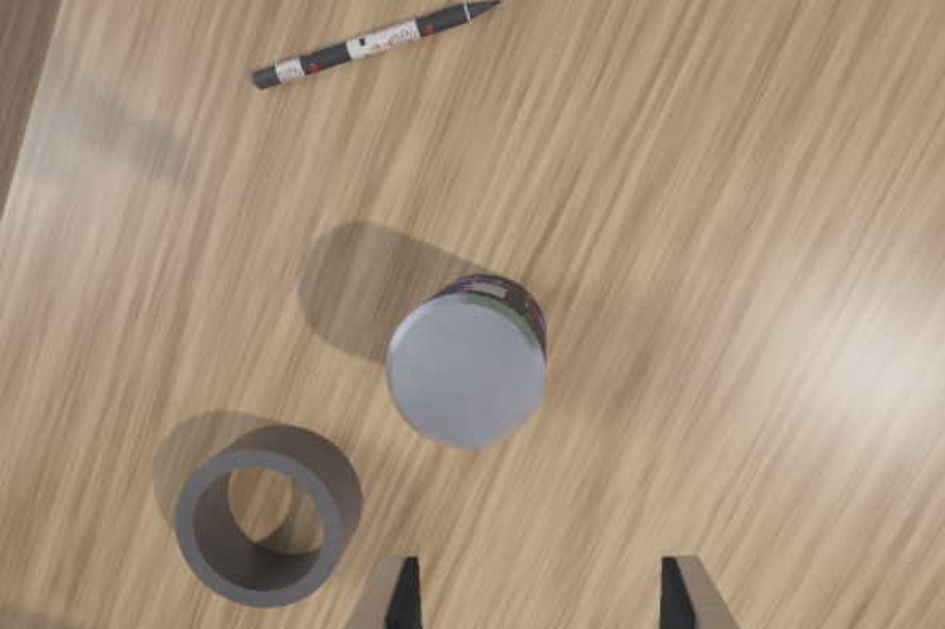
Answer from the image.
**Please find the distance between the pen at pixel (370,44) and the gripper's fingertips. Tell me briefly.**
The pen at pixel (370,44) is 35.8 cm away.

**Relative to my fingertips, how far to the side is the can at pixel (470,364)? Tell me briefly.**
Probably 3.1 cm to the left.

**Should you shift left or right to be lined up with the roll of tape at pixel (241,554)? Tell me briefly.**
Should be left.

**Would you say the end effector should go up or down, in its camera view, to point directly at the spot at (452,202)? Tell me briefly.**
Move the hand up.

